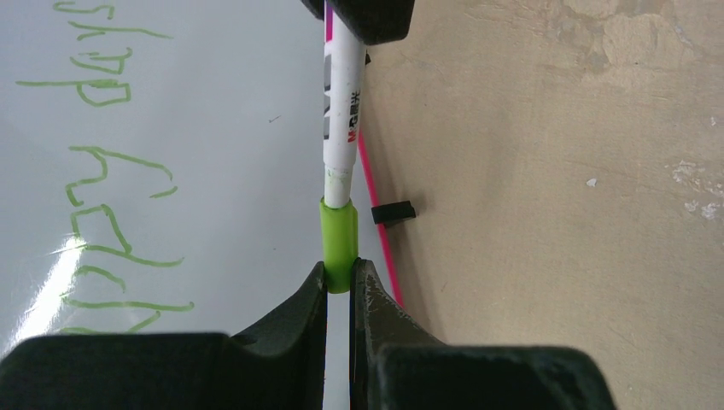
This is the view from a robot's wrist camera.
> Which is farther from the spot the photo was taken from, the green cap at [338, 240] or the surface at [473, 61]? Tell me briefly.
The surface at [473, 61] is farther.
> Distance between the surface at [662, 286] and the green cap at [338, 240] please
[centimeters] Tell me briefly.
roughly 20.2cm
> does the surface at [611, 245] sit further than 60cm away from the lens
no
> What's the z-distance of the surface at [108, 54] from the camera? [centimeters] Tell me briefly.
The depth is 26.2cm.
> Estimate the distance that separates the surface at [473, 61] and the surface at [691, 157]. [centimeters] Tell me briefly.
15.7cm
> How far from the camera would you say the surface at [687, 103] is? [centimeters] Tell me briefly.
Roughly 21.5cm from the viewpoint.
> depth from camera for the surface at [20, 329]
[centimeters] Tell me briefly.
I'd say 19.6cm.
